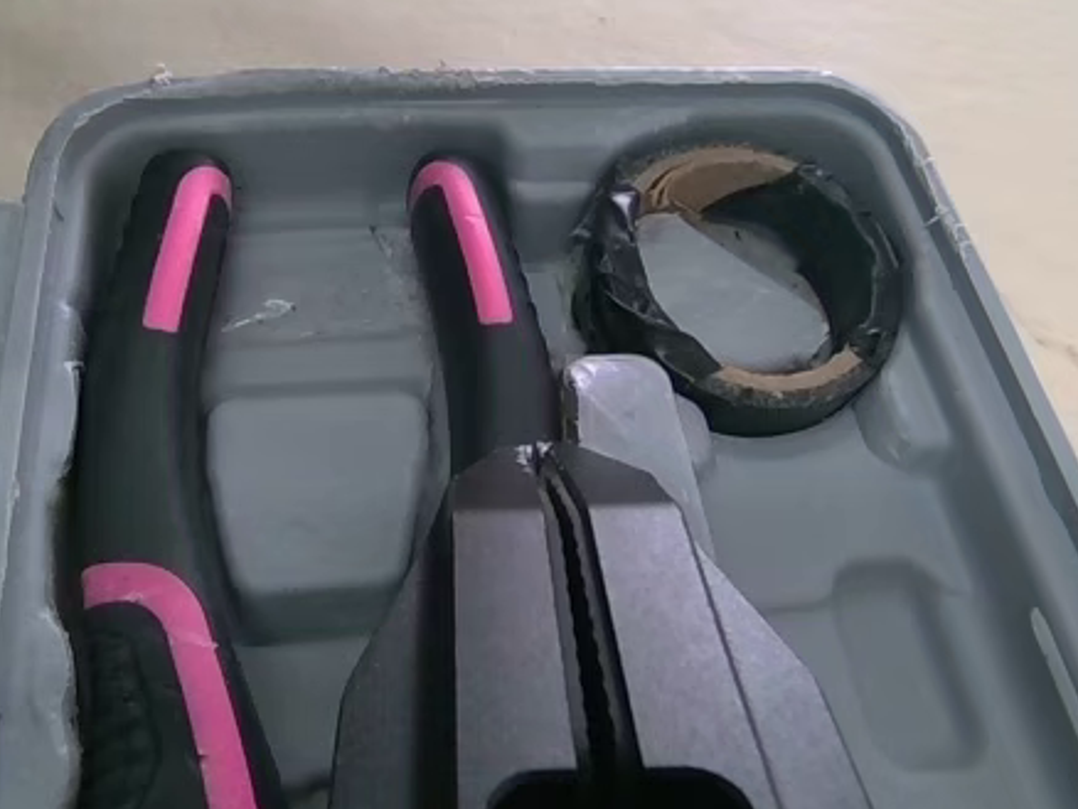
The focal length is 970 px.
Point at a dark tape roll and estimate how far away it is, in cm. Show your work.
Position in the image: (719, 183)
Edge pixels: (604, 192), (876, 370)
Size in pixels = √((876 − 604)² + (370 − 192)²) = 325 px
Physical size ≈ 4.3 cm
Depth = focal length × physical size / size in pixels = 970 × 4.3 / 325 = 12.8 cm
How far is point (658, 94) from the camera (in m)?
0.137
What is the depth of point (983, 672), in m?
0.112
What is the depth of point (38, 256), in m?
0.116
